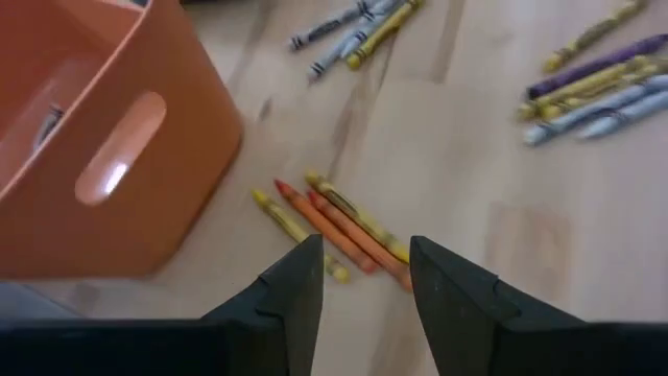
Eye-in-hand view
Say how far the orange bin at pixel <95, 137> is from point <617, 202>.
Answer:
About 261mm.
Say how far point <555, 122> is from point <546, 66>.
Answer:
About 45mm.
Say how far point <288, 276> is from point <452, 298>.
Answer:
About 37mm.
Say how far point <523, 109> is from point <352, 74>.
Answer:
About 121mm.
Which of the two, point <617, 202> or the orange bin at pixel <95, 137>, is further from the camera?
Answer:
Point <617, 202>.
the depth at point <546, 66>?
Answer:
About 220mm.
